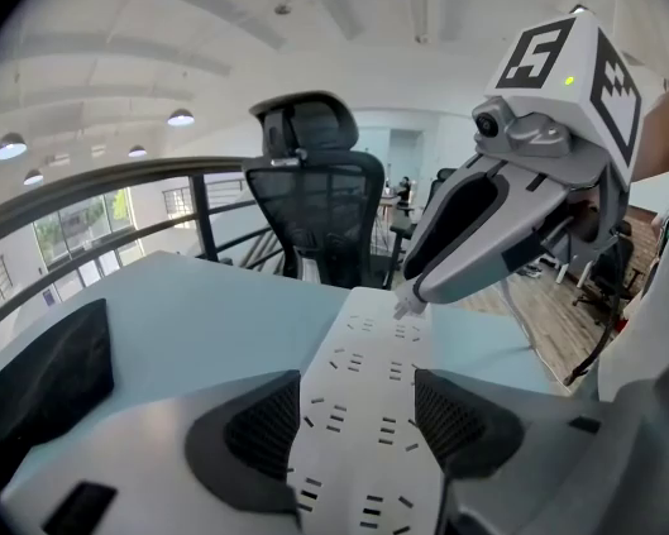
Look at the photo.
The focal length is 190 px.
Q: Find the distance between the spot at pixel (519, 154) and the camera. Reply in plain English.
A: It's 73 mm away.
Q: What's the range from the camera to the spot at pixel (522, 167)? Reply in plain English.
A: It's 72 mm away.
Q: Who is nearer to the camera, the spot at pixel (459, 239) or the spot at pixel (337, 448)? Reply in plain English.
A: Should be the spot at pixel (337, 448).
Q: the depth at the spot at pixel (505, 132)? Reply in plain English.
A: I'd estimate 72 mm.
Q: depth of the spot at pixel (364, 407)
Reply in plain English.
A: That's 97 mm.
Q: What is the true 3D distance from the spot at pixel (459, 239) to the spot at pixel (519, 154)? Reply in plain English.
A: approx 67 mm
